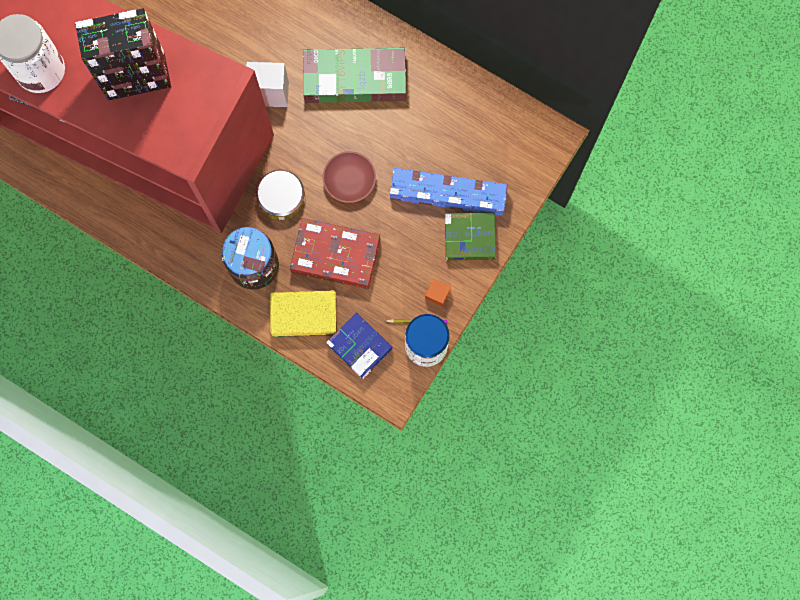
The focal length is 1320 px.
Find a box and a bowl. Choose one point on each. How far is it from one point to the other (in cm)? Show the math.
Box: pixel (272, 82), depth ≈ 229.9 cm
Bowl: pixel (349, 176), depth ≈ 236.0 cm
Offset in the image plane ≈ 20.6 cm
Depth offset = 236.0 - 229.9 = 6.1 cm
Total distance = sqrt(offset in the image plane^2 + depth offset^2) = sqrt(20.6^2 + 6.1^2) = 21.5 cm
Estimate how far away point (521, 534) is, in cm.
293.5
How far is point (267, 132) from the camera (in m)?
2.325
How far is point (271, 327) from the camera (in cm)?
227.9
